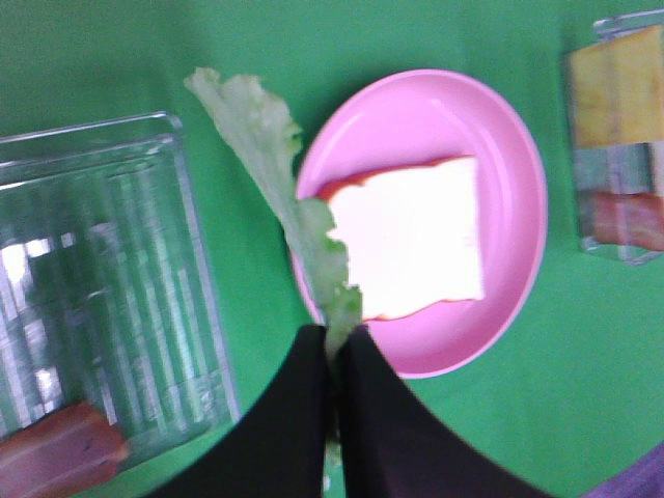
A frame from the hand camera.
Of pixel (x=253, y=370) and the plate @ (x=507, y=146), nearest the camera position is pixel (x=253, y=370).
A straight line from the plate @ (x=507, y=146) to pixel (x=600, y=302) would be 19.3cm long.
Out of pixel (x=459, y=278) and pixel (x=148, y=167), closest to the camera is pixel (x=148, y=167).
